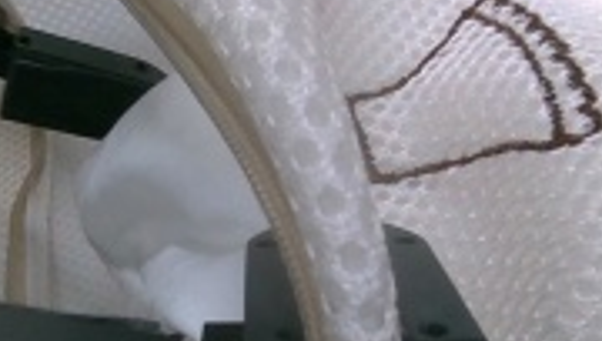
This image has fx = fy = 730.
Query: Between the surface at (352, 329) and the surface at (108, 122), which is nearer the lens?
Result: surface at (352, 329)
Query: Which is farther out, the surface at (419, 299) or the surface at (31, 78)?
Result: surface at (31, 78)
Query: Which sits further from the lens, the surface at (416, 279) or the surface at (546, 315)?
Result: surface at (546, 315)
